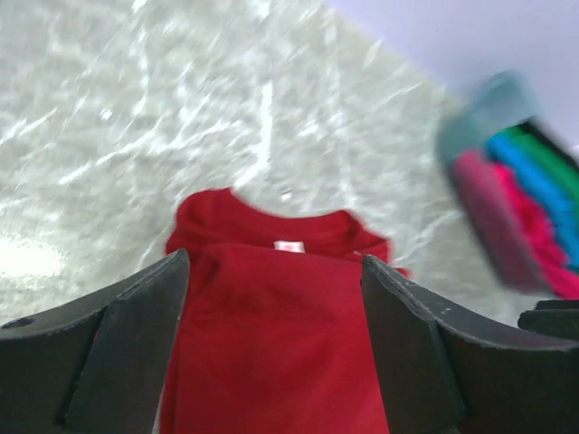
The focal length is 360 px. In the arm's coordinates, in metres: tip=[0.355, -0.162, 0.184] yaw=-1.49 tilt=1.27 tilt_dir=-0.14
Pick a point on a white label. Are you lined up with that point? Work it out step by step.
White label: pixel (298, 244)
Going straight down, the gripper lands at: (159, 294)
Offset right in the image ≈ 0.128 m
Offset up in the image ≈ 0.059 m
Image right, in the arm's axes = (cos(yaw), sin(yaw)) = (cos(-1.49), sin(-1.49)) = (0.081, -0.997)
Image up, in the arm's axes = (-sin(yaw), cos(yaw)) = (0.997, 0.081)
Move = offset right · image right + offset up · image up = 0.128 · (0.081, -0.997) + 0.059 · (0.997, 0.081) = (0.069, -0.123) m
Target = tip + move = (0.355, -0.162) + (0.069, -0.123) = (0.424, -0.285) m
Distance to move = √(0.069² + (-0.123)²) = 0.141 m
Lined up (within 0.02 m)? 0.141 ≥ 0.02, so no
